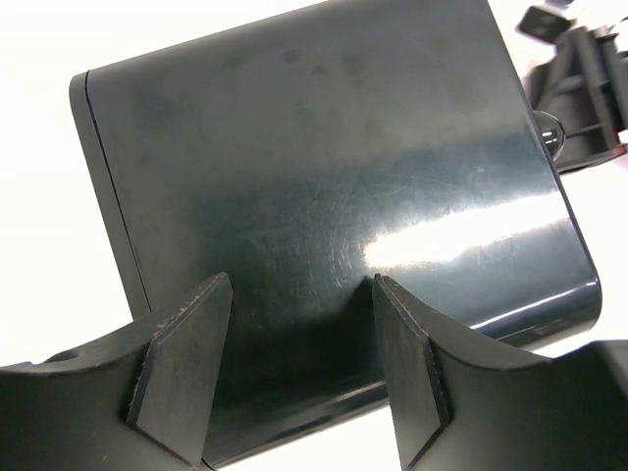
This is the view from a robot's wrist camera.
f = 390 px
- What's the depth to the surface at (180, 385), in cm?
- 9.6 centimeters.
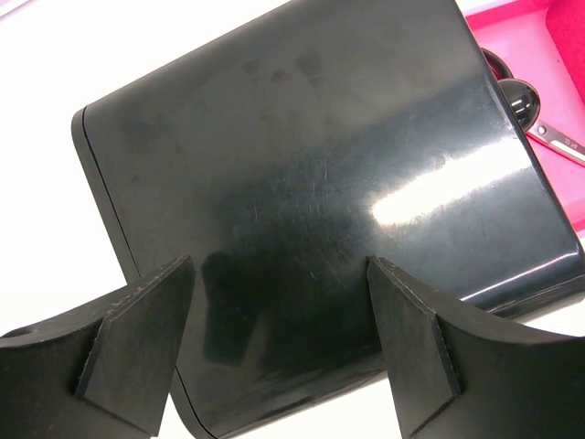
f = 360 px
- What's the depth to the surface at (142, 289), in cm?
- 10.5 centimeters.
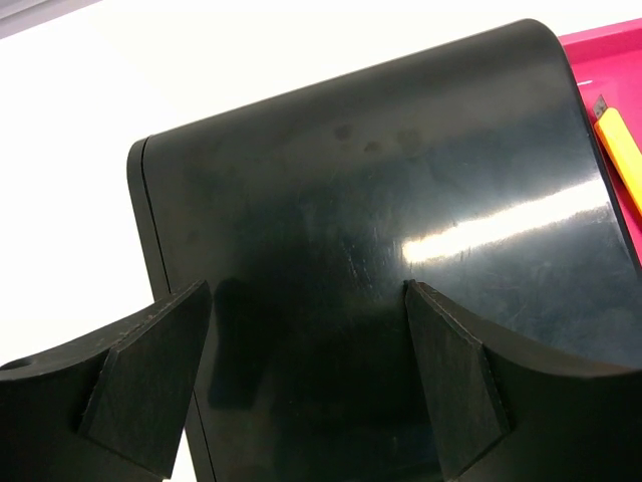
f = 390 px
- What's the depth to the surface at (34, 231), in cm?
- 37.4 centimeters.
